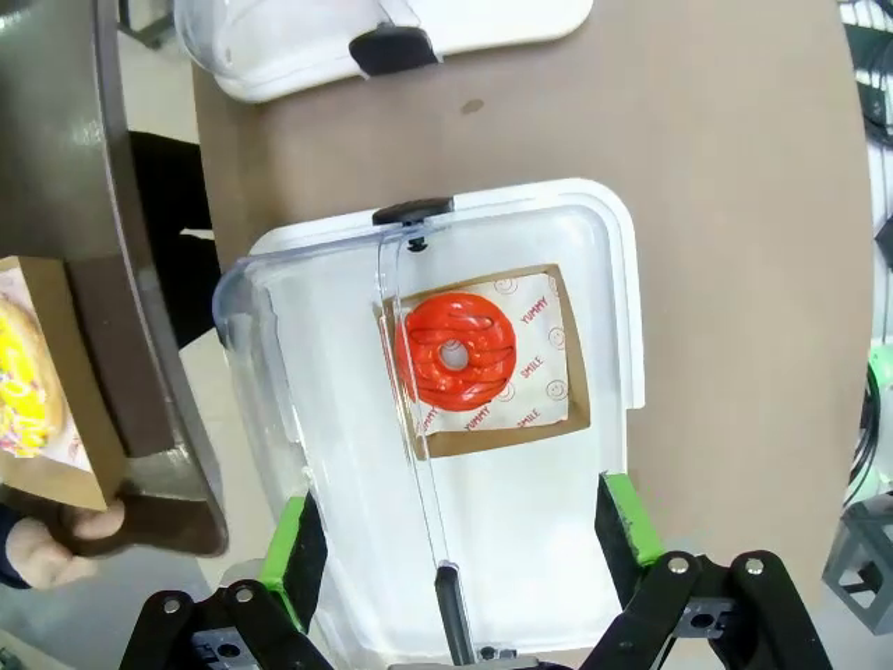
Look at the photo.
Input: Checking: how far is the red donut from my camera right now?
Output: about 14.4 in
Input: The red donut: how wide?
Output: about 3.5 in
